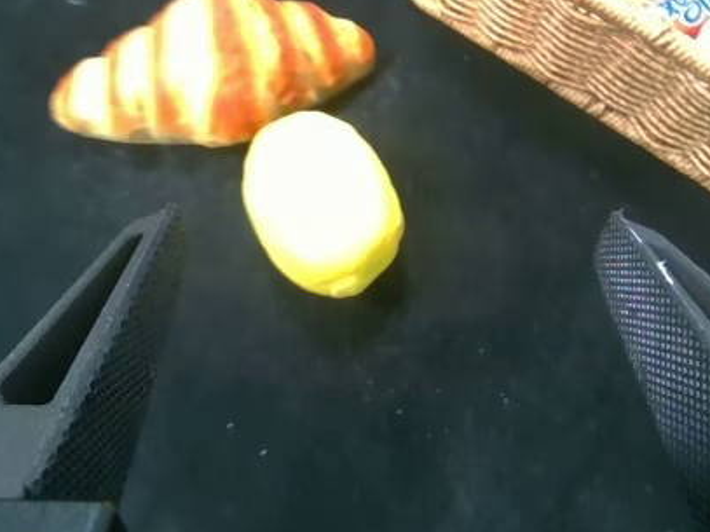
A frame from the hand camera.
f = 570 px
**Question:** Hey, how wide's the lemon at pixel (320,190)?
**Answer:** about 2.3in

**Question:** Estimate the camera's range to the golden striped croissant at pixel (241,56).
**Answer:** about 9.8in

